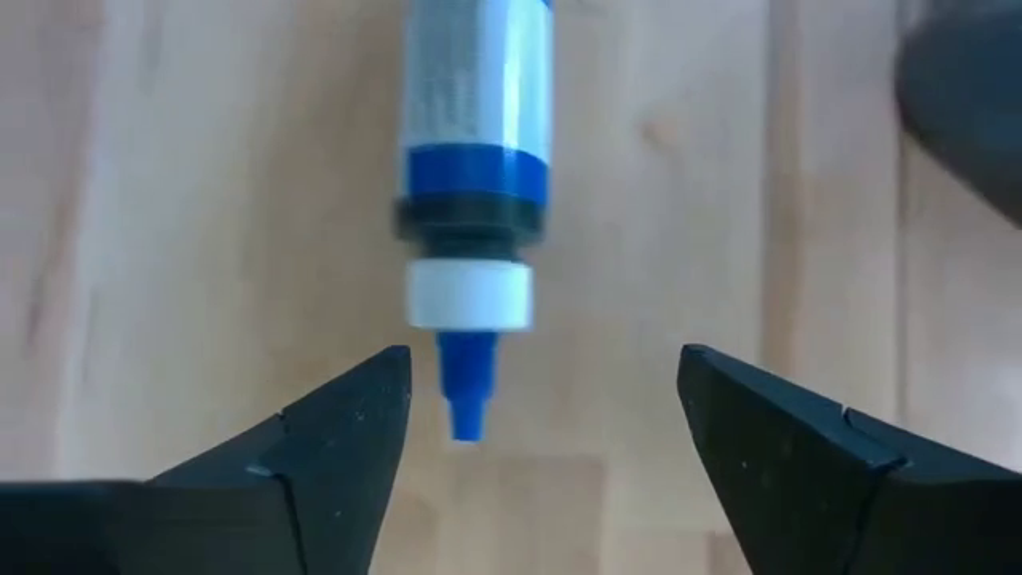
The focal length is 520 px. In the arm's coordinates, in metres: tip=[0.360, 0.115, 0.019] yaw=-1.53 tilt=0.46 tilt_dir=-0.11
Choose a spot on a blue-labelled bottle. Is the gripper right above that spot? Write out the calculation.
Blue-labelled bottle: pixel (476, 40)
Where the gripper would land: (541, 369)
Error right in the picture: about -0.017 m
Error up in the picture: about 0.069 m
Picture right, in the arm's axes = (cos(yaw), sin(yaw)) = (cos(-1.53), sin(-1.53)) = (0.041, -0.999)
Picture up, in the arm's axes = (-sin(yaw), cos(yaw)) = (0.999, 0.041)
Move = error right * picture right + error up * picture up = -0.017 * (0.041, -0.999) + 0.069 * (0.999, 0.041) = (0.068, 0.020) m
New position = tip + move = (0.360, 0.115) + (0.068, 0.020) = (0.428, 0.135) m
Length of the move = sqrt(0.068^2 + 0.020^2) = 0.071 m
Lined up (within 0.02 m)? 0.071 >= 0.02, so no
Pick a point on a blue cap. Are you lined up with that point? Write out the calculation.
Blue cap: pixel (467, 345)
Where the gripper would land: (541, 369)
Error right in the picture: about -0.019 m
Error up in the picture: about 0.007 m
Picture right, in the arm's axes = (cos(yaw), sin(yaw)) = (cos(-1.53), sin(-1.53)) = (0.041, -0.999)
Picture up, in the arm's axes = (-sin(yaw), cos(yaw)) = (0.999, 0.041)
Move = error right * picture right + error up * picture up = -0.019 * (0.041, -0.999) + 0.007 * (0.999, 0.041) = (0.006, 0.019) m
New position = tip + move = (0.360, 0.115) + (0.006, 0.019) = (0.366, 0.134) m
Length of the move = sqrt(0.006^2 + 0.019^2) = 0.01992 m
Lined up (within 0.02 m)? 0.01992 < 0.02, so yes
